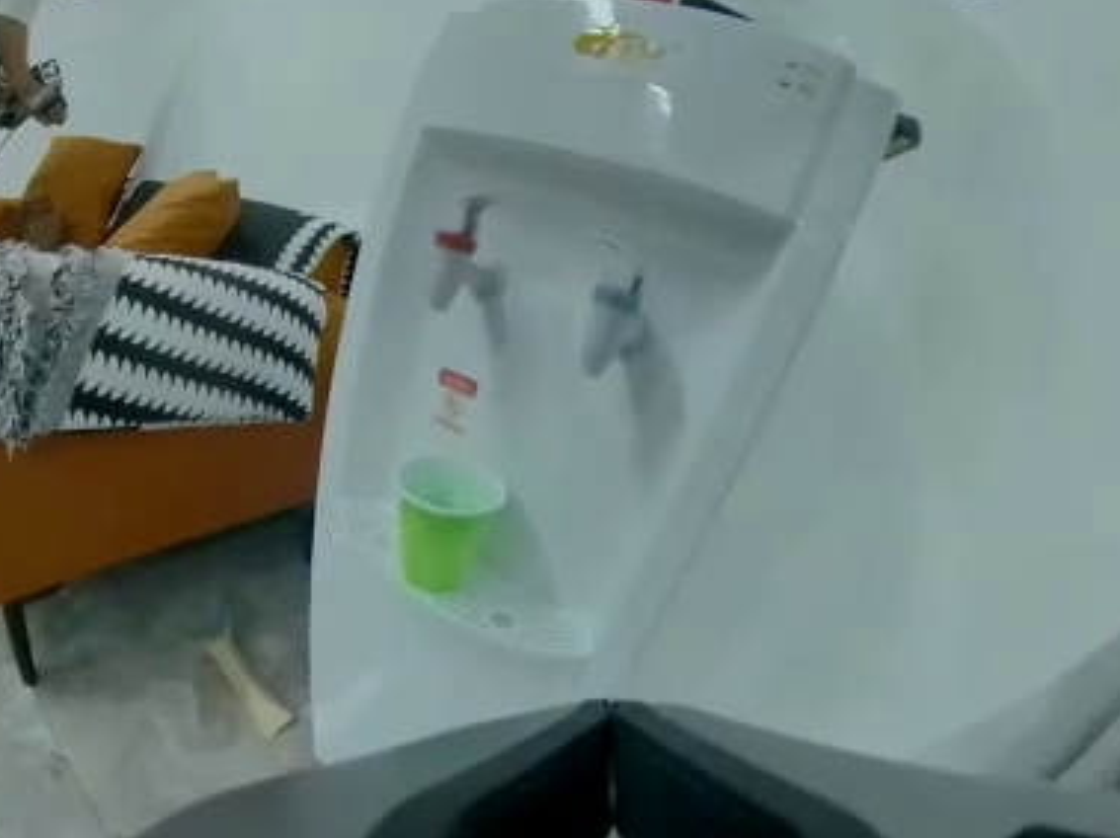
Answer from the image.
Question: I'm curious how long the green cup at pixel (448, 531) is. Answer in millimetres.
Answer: 90

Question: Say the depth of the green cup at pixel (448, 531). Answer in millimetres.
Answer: 258

